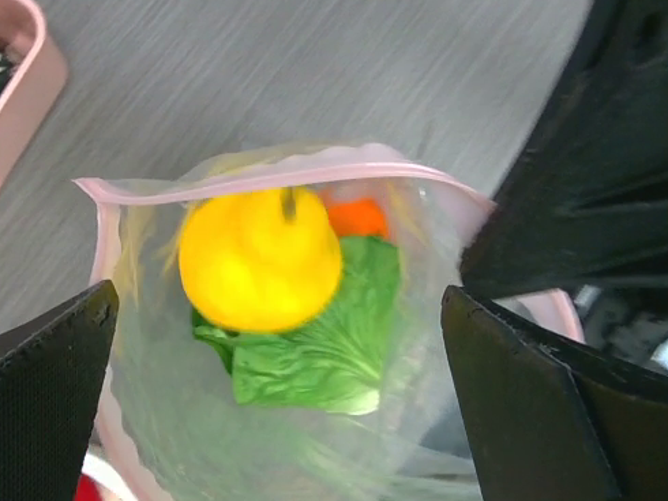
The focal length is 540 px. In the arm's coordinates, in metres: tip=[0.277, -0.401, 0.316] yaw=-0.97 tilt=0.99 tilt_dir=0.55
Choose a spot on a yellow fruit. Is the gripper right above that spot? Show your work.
Yellow fruit: pixel (258, 258)
Spot straight below the gripper: (271, 292)
Error right in the image: about -0.006 m
Error up in the image: about 0.015 m
Image right, in the arm's axes = (cos(yaw), sin(yaw)) = (cos(-0.97), sin(-0.97)) = (0.565, -0.825)
Image up, in the arm's axes = (-sin(yaw), cos(yaw)) = (0.825, 0.565)
Move = error right * image right + error up * image up = -0.006 * (0.565, -0.825) + 0.015 * (0.825, 0.565) = (0.009, 0.013) m
Goal = tip + move = (0.277, -0.401) + (0.009, 0.013) = (0.286, -0.388) m
Distance to move = sqrt(0.009^2 + 0.013^2) = 0.016 m
Lined up (within 0.02 m)? 0.016 < 0.02, so yes
